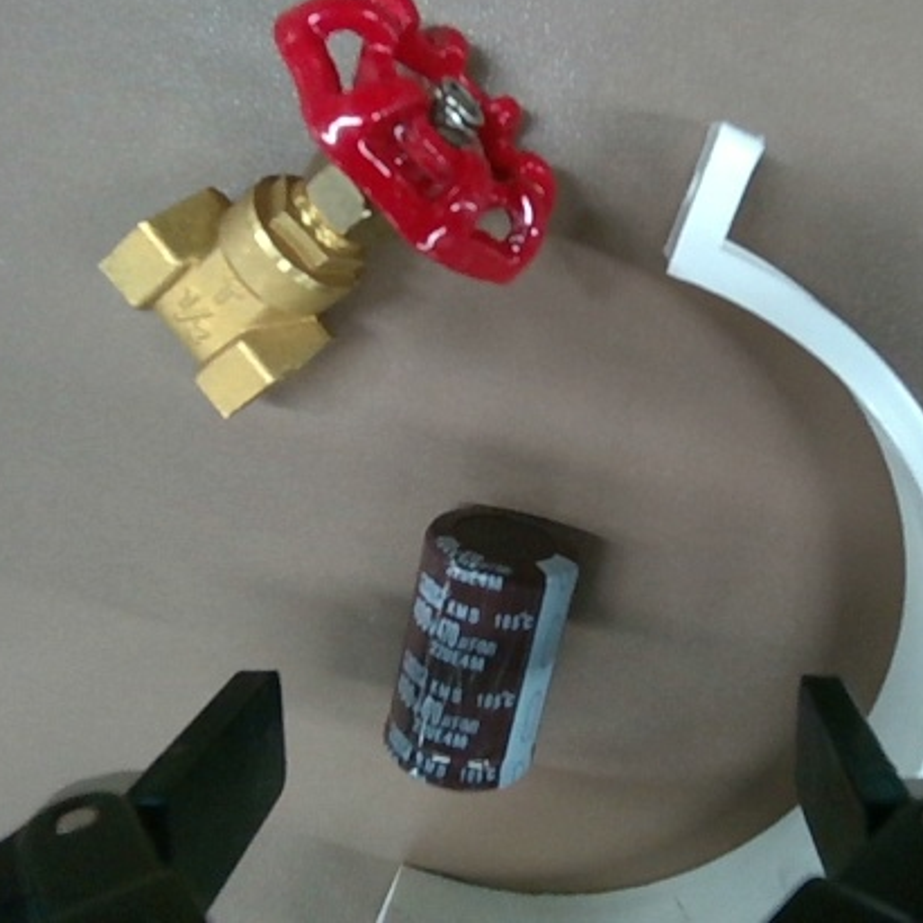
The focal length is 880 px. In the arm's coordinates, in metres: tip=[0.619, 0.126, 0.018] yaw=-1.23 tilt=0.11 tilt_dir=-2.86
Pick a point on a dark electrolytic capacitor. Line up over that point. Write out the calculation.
Dark electrolytic capacitor: pixel (494, 575)
Going straight down, the gripper lands at: (540, 722)
Gap right in the picture ≈ -0.006 m
Gap up in the picture ≈ 0.032 m
Picture right, in the arm's axes = (cos(yaw), sin(yaw)) = (cos(-1.23), sin(-1.23)) = (0.334, -0.942)
Picture up, in the arm's axes = (-sin(yaw), cos(yaw)) = (0.942, 0.334)
Move = gap right × picture right + gap up × picture up = -0.006 × (0.334, -0.942) + 0.032 × (0.942, 0.334) = (0.028, 0.016) m
Target = tip + move = (0.619, 0.126) + (0.028, 0.016) = (0.647, 0.142) m
Length of the move = √(0.028² + 0.016²) = 0.032 m
Lined up to begin with (within 0.02 m)? 0.032 ≥ 0.02, so no
